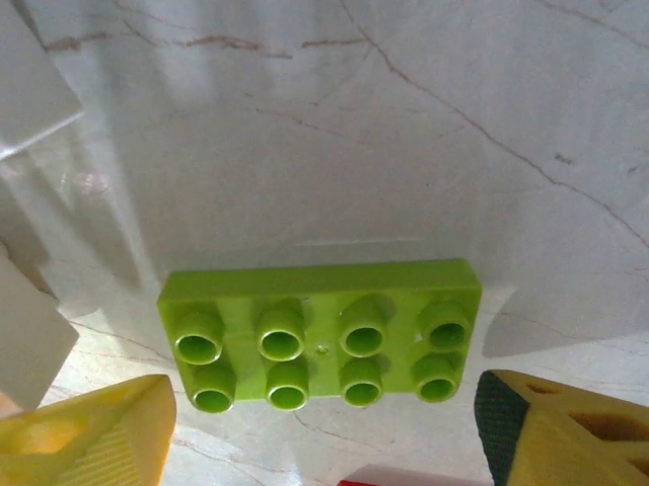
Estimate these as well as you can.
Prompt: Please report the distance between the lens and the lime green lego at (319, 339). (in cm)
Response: approximately 8.3 centimetres

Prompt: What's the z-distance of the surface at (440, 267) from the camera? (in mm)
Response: approximately 82 millimetres

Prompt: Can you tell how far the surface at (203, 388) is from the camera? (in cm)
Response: approximately 8.2 centimetres

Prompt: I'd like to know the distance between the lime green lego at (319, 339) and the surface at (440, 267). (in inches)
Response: approximately 1.1 inches

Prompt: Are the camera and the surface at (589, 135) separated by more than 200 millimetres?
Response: no

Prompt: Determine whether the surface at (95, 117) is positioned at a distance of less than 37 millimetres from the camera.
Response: no

